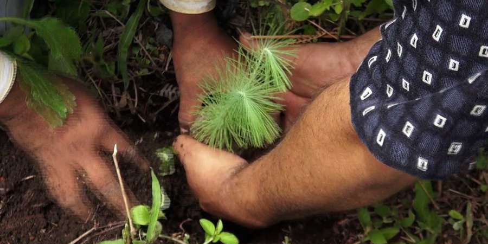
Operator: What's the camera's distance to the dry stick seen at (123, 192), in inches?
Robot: 34.0 in.
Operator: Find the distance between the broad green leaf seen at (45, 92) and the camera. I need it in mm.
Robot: 929 mm.
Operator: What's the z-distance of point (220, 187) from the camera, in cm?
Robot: 99.4 cm.
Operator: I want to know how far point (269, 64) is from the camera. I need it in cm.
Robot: 99.6 cm.
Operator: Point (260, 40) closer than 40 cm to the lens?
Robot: Nope.
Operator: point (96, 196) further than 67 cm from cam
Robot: Yep.
